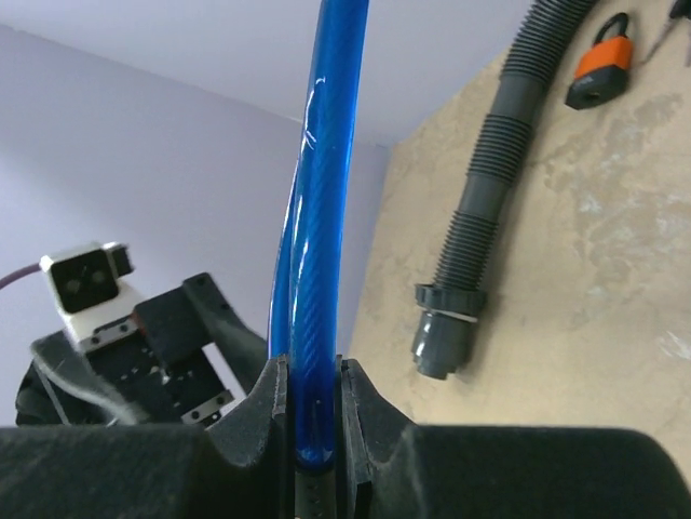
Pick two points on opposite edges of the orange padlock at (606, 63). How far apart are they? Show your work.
Real size ≈ 3.7 cm
Edges: (584, 55), (628, 71)
Apparent size = √((628 − 584)² + (71 − 55)²) = 47 px
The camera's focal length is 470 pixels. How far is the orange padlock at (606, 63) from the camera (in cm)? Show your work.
Depth = focal length × real size / apparent size = 470 × 3.7 / 47 = 37.0 cm
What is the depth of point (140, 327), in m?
0.333
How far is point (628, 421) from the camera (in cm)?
28.3
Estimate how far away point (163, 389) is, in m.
0.322
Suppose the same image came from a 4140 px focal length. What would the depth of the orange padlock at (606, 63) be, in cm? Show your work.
Depth = focal length × real size / apparent size = 4140 × 3.7 / 47 = 325.9 cm
